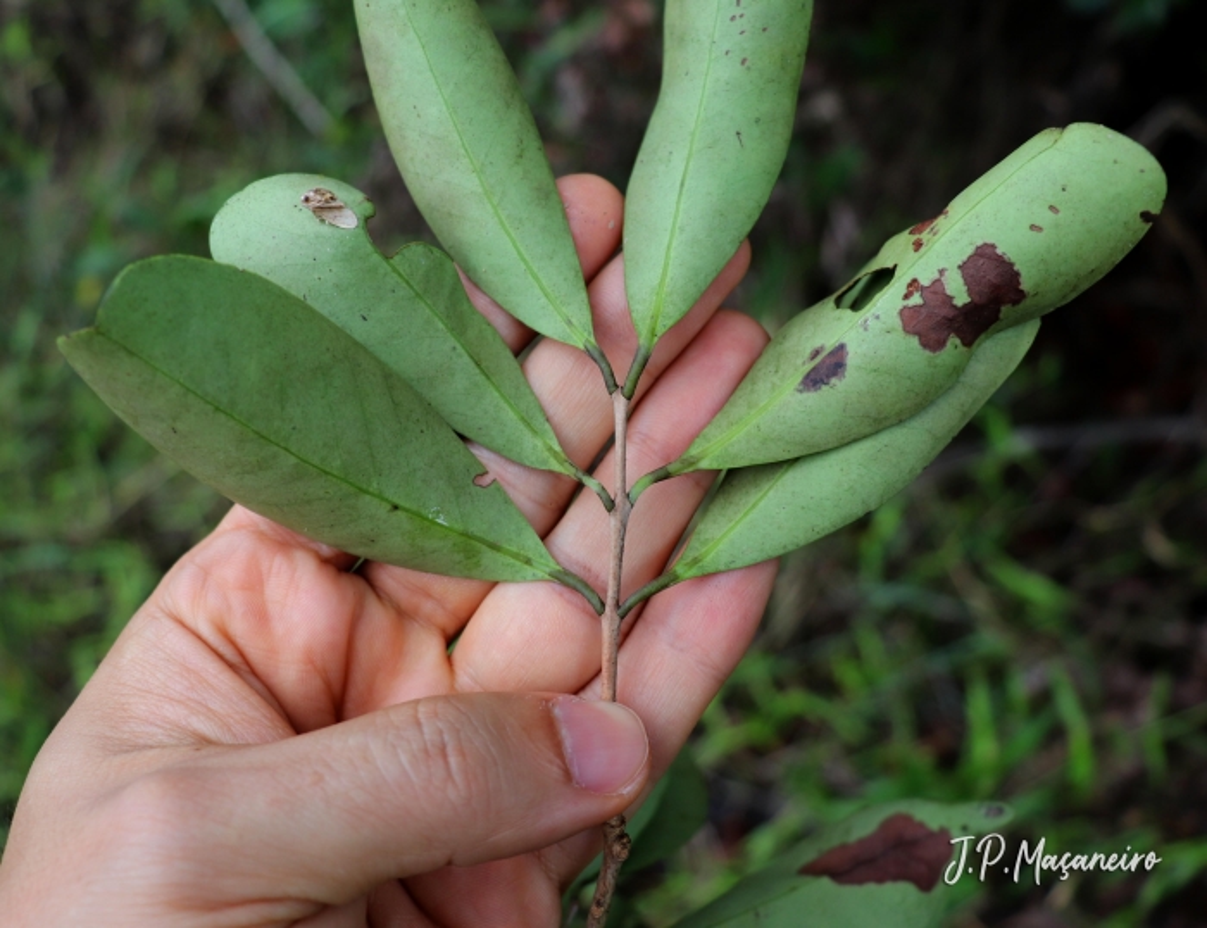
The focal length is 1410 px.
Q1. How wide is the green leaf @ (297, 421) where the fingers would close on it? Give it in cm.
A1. 3 cm

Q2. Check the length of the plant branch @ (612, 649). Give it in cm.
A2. 8 cm

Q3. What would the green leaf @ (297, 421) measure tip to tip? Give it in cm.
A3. 7 cm

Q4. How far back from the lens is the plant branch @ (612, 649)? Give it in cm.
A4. 22 cm

